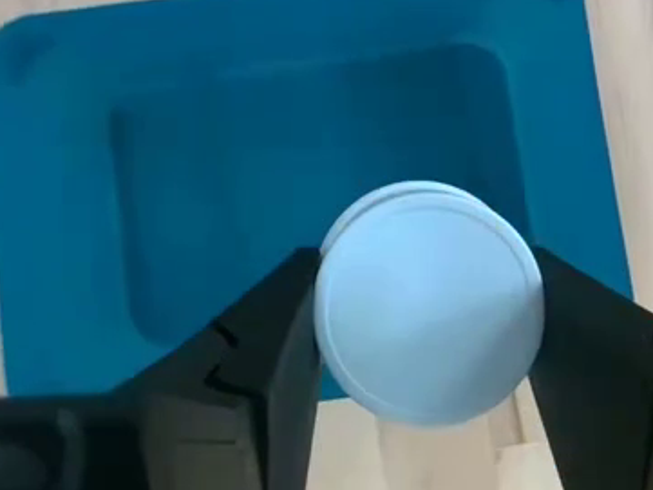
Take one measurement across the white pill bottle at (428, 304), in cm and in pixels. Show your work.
Physical span: about 3.8 cm
Edge pixels: (428, 181), (428, 425)
Span in pixels = 425 - 181 = 244 px
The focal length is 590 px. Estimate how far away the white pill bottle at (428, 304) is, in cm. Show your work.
Distance = focal length * physical span / span in pixels = 590 * 3.8 / 244 = 9.2 cm
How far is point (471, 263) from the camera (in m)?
0.091
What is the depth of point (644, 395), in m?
0.061
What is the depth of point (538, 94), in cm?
23.1
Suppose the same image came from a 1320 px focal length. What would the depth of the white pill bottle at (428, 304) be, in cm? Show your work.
Distance = focal length * physical span / span in pixels = 1320 * 3.8 / 244 = 20.6 cm
